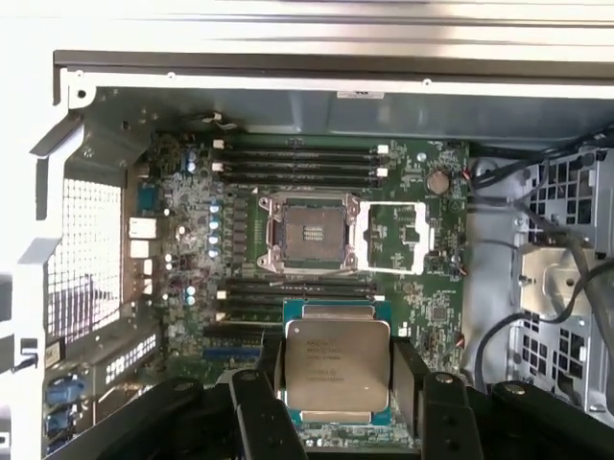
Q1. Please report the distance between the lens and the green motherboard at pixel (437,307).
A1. ~36.0 cm.

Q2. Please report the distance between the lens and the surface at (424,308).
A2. ~36.0 cm.

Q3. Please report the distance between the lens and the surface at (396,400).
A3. ~14.7 cm.

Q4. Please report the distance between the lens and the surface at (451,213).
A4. ~35.7 cm.

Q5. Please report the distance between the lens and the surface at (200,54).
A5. ~20.3 cm.

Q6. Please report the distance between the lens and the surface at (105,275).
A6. ~29.6 cm.

